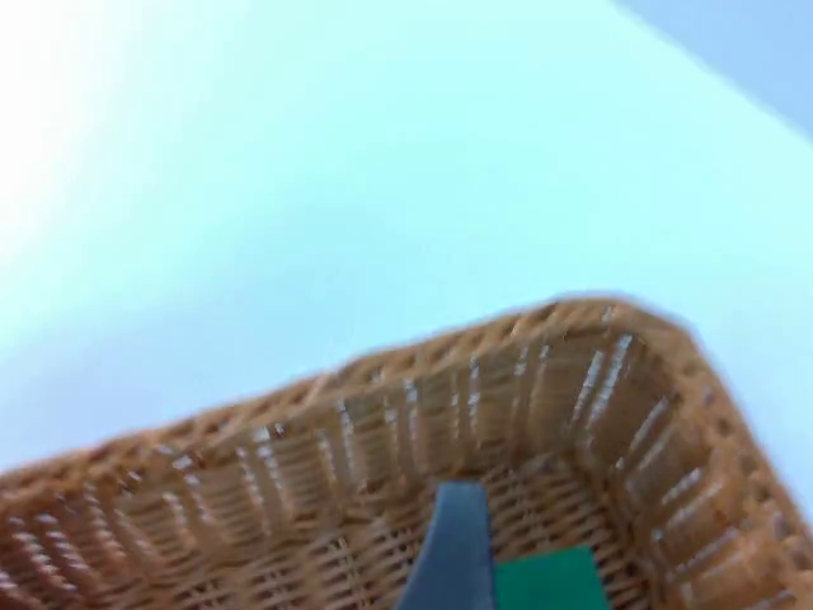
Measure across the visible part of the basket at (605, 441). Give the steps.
Actual span ≈ 21.6 cm
Edges: (69, 454), (761, 454)
Span in the image = 761 − 69 = 692 px
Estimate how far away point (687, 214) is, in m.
0.379
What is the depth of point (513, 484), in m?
0.297
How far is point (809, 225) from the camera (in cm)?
37.8
